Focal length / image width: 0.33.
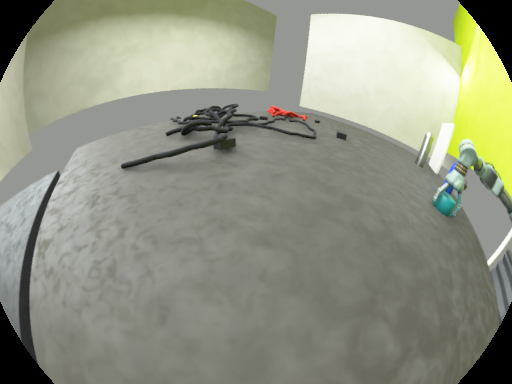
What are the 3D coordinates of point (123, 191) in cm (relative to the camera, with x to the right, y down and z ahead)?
(-29.2, -0.1, 28.9)

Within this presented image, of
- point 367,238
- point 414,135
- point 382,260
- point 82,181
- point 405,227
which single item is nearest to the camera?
point 382,260

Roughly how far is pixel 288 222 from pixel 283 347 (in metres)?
0.19

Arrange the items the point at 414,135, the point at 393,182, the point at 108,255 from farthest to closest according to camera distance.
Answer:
the point at 414,135, the point at 393,182, the point at 108,255

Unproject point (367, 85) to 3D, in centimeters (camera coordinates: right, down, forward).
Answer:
(189.2, -180.8, 199.6)

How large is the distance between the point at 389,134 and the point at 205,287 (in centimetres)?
317.1

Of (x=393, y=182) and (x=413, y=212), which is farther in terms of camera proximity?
(x=393, y=182)

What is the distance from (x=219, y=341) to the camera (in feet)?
0.38

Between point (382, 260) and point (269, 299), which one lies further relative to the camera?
point (382, 260)

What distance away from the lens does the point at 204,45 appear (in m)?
2.45

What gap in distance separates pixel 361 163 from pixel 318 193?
38.1cm

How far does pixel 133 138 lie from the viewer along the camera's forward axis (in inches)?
23.68

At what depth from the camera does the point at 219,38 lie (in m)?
2.54

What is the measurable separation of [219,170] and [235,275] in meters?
0.27

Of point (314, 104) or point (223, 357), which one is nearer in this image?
point (223, 357)

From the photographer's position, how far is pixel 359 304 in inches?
5.93

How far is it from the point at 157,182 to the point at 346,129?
1.57 metres

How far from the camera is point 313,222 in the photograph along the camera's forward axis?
0.28 metres

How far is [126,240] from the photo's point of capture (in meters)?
0.20

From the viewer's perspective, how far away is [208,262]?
0.20 m

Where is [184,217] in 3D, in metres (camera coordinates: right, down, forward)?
(-0.117, 0.042, 0.256)

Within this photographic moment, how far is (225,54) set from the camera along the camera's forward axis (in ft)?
9.48

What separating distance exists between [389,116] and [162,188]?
3.16 metres
